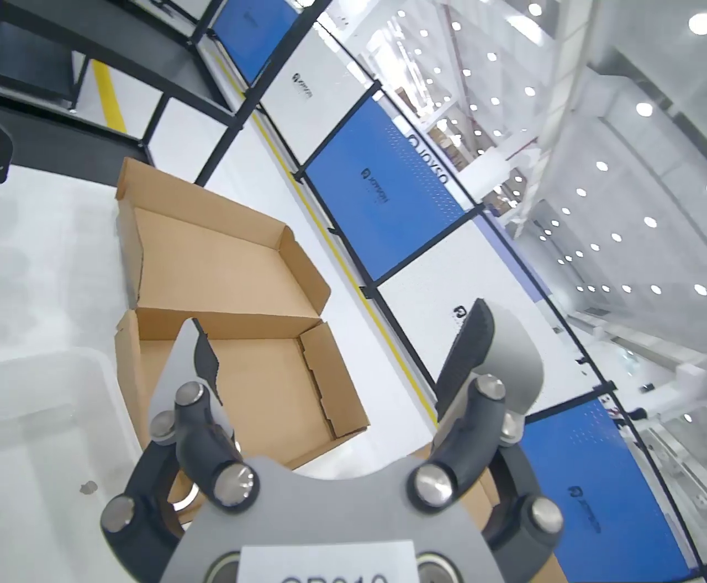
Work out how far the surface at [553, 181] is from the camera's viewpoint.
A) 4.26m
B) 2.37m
A) 4.26m
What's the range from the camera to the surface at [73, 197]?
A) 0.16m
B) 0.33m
B) 0.33m
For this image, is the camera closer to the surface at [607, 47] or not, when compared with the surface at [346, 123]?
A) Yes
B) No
B) No
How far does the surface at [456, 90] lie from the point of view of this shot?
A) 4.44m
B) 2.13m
A) 4.44m
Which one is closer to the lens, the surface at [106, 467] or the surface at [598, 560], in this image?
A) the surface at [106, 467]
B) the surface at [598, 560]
A) the surface at [106, 467]
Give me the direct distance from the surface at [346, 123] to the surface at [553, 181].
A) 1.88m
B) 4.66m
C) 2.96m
B) 4.66m
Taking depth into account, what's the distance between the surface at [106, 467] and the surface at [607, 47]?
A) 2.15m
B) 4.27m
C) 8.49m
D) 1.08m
B) 4.27m
